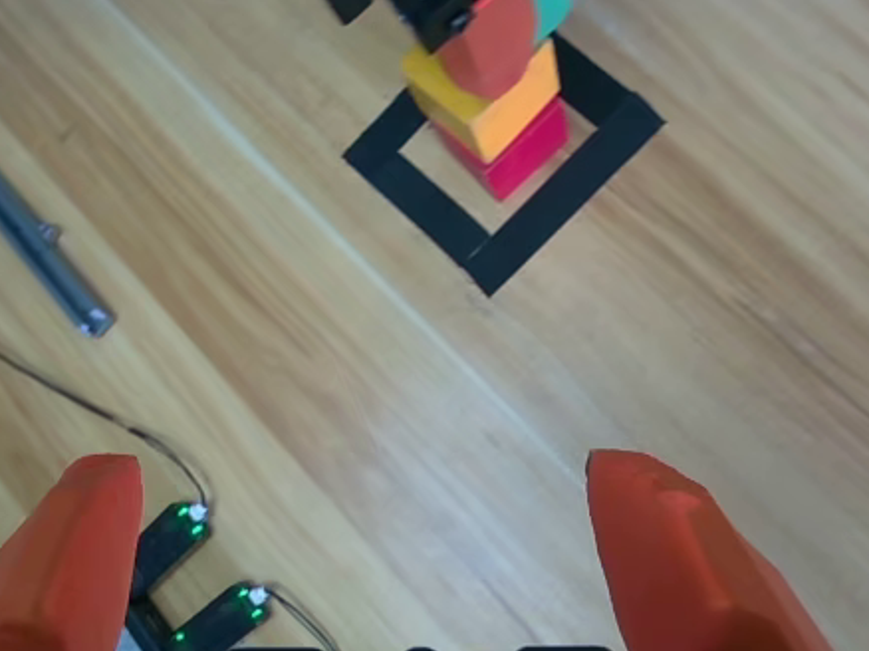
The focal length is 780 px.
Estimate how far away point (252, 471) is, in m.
0.39
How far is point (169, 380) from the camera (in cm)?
40.7
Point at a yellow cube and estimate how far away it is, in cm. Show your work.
Location: (483, 124)
Opposite edges: (419, 105), (550, 99)
Size in pixels = sqrt((550 - 419)^2 + (105 - 99)^2) = 131 px
True size ≈ 5.0 cm
Distance from the camera = focal length * true size / size in pixels = 780 * 5.0 / 131 = 29.8 cm
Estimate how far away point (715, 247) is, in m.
0.32
